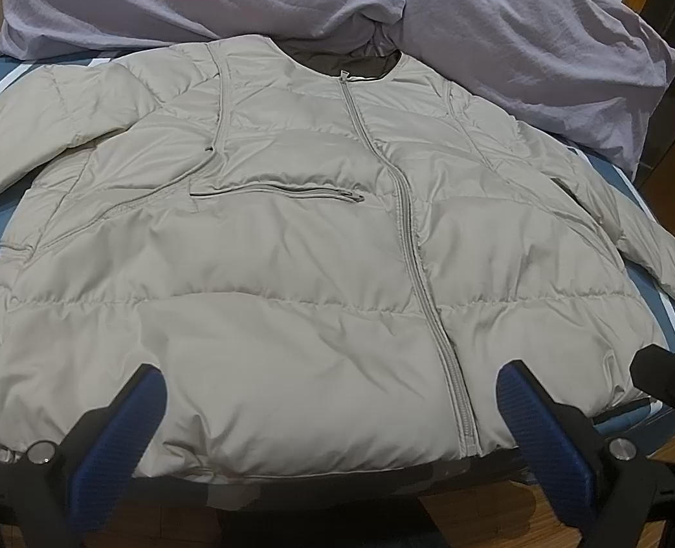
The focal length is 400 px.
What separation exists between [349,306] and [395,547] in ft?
1.040

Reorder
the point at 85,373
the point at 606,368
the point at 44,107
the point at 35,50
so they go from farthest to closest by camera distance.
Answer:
the point at 35,50 → the point at 44,107 → the point at 606,368 → the point at 85,373

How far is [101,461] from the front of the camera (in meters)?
0.068

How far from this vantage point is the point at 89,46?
396 millimetres

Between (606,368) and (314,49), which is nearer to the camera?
(606,368)

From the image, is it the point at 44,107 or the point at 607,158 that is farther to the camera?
the point at 607,158

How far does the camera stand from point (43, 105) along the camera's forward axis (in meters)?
0.272

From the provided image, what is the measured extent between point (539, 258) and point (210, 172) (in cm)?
27.4

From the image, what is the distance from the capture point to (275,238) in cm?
24.4

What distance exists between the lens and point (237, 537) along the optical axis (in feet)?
1.178

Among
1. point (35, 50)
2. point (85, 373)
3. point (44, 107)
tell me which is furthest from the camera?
point (35, 50)

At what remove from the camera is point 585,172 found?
1.489ft

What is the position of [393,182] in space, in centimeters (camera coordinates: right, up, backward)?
(4.6, 7.5, -31.8)

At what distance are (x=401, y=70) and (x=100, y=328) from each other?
1.656 ft

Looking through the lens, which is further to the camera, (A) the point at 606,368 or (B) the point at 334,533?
(B) the point at 334,533

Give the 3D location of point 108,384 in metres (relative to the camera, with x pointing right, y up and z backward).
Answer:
(-0.112, -0.056, -0.168)

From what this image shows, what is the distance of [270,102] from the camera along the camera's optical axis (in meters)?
0.384

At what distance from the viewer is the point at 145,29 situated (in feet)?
1.364

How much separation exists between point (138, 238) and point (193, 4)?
1.269 feet

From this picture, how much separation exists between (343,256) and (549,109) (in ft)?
1.739

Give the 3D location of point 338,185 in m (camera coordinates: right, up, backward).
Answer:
(0.001, 0.067, -0.298)

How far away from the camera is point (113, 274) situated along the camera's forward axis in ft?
0.709

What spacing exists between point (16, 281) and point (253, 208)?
0.163 metres
